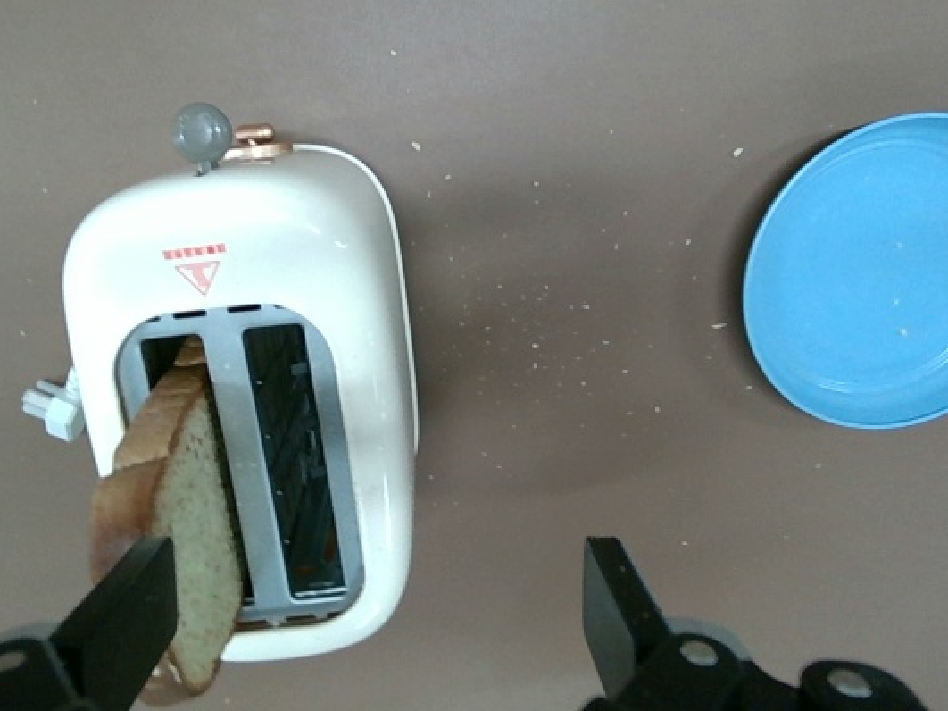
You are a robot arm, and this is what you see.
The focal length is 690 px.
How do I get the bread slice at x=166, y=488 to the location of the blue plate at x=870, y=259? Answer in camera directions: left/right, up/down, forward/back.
0.371 meters to the right; 0.088 meters up; 0.197 meters forward
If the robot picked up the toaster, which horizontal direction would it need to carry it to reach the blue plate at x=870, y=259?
Right
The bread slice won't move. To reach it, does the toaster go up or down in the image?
Down
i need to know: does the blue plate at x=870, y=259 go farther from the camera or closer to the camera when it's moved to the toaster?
Closer
